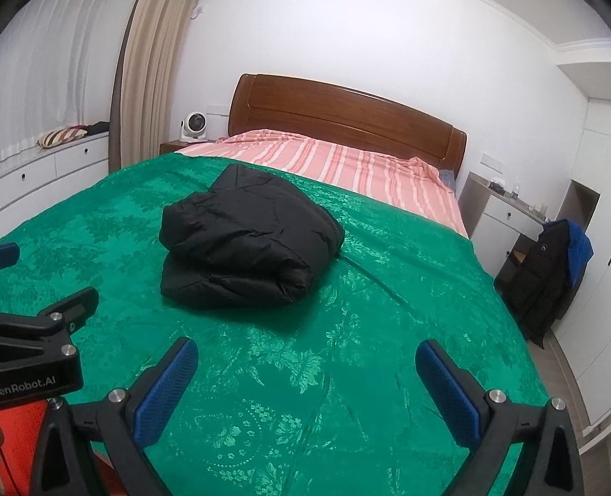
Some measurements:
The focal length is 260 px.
[request] From the camera, how far is the white desk @ (498, 217) (meters)?
[reply] About 1.53 m.
[request] need distance the point at (290, 87) to the point at (500, 249)
Use meters.
[reply] Around 2.11 m.
[request] Next: the point at (381, 87) or the point at (195, 226), which is closer to the camera?
[reply] The point at (195, 226), I think.
[request] What's the depth to the point at (500, 249) (meters)?
[reply] Estimated at 1.61 m.
